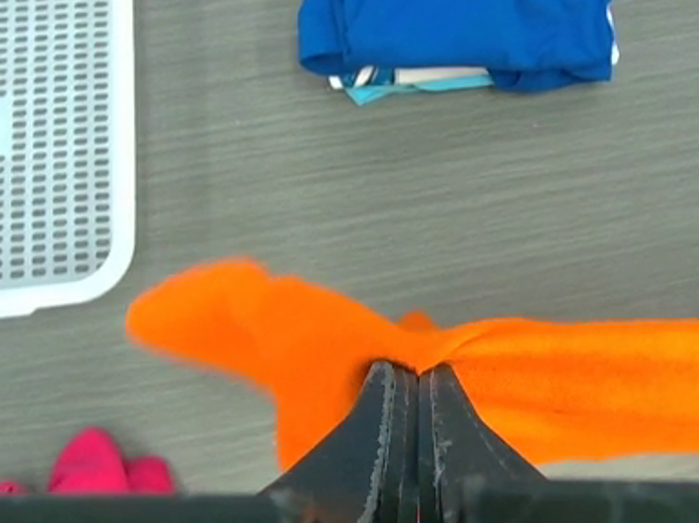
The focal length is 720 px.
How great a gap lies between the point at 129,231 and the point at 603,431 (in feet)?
1.212

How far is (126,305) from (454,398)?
48.8cm

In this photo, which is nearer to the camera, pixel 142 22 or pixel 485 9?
pixel 485 9

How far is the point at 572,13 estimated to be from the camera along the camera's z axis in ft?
1.761

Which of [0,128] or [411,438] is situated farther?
[0,128]

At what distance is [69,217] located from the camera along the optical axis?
1.886 feet

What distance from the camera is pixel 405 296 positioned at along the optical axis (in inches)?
21.89

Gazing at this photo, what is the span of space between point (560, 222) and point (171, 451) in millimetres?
347

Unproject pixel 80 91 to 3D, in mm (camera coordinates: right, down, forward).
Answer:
(-214, -136, 602)

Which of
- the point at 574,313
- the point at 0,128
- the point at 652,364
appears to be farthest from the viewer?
the point at 0,128

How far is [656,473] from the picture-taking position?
49.9 centimetres

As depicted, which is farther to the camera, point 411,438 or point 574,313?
point 574,313

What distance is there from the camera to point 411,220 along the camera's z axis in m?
0.572

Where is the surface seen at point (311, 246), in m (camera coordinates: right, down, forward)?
(-0.029, -0.012, 0.569)

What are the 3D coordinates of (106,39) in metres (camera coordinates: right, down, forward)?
(-0.198, -0.182, 0.613)

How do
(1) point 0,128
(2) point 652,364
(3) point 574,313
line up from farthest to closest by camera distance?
1. (1) point 0,128
2. (3) point 574,313
3. (2) point 652,364

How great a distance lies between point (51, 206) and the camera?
0.577m

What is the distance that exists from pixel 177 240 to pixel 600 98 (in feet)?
1.210

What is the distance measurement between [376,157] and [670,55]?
10.93 inches

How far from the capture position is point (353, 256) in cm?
56.6

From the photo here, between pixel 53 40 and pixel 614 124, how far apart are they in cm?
47.0

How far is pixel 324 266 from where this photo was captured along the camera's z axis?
564 millimetres

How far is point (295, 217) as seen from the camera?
57.5 centimetres
